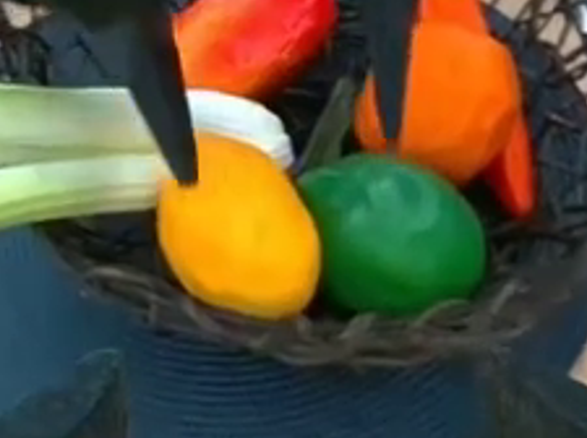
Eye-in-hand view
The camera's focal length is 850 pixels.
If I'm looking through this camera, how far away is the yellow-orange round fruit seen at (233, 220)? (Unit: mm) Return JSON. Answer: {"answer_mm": 323}
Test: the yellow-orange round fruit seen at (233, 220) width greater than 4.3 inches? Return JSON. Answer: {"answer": false}
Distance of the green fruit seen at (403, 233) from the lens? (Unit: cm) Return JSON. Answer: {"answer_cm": 33.8}
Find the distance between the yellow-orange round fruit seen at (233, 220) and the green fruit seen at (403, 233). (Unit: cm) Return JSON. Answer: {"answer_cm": 7.0}
